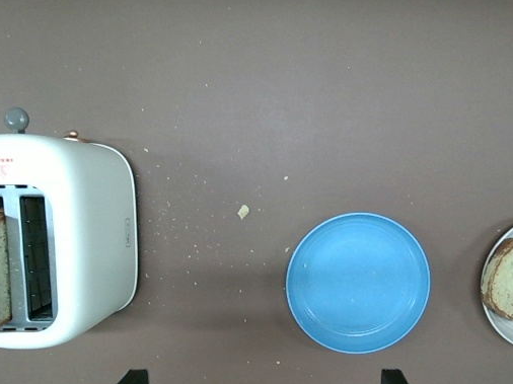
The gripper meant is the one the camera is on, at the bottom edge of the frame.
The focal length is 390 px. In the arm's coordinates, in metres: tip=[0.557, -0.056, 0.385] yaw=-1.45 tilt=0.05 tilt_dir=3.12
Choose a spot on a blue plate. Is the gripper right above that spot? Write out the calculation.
Blue plate: pixel (359, 271)
Going straight down, the gripper lands at: (286, 236)
Offset right in the picture ≈ 0.103 m
Offset up in the picture ≈ -0.050 m
Picture right, in the arm's axes = (cos(yaw), sin(yaw)) = (cos(-1.45), sin(-1.45)) = (0.121, -0.993)
Picture up, in the arm's axes = (-sin(yaw), cos(yaw)) = (0.993, 0.121)
Move = offset right * picture right + offset up * picture up = 0.103 * (0.121, -0.993) + (-0.050) * (0.993, 0.121) = (-0.037, -0.108) m
Target = tip + move = (0.557, -0.056) + (-0.037, -0.108) = (0.520, -0.164) m
Length of the move = sqrt((-0.037)^2 + (-0.108)^2) = 0.114 m
Lined up (within 0.02 m)? 0.114 >= 0.02, so no
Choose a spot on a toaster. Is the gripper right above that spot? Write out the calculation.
Toaster: pixel (63, 189)
Going straight down, the gripper lands at: (286, 236)
Offset right in the picture ≈ -0.217 m
Offset up in the picture ≈ 0.074 m
Picture right, in the arm's axes = (cos(yaw), sin(yaw)) = (cos(-1.45), sin(-1.45)) = (0.121, -0.993)
Picture up, in the arm's axes = (-sin(yaw), cos(yaw)) = (0.993, 0.121)
Move = offset right * picture right + offset up * picture up = -0.217 * (0.121, -0.993) + 0.074 * (0.993, 0.121) = (0.047, 0.224) m
Target = tip + move = (0.557, -0.056) + (0.047, 0.224) = (0.604, 0.168) m
Length of the move = sqrt(0.047^2 + 0.224^2) = 0.229 m
Lined up (within 0.02 m)? 0.229 >= 0.02, so no
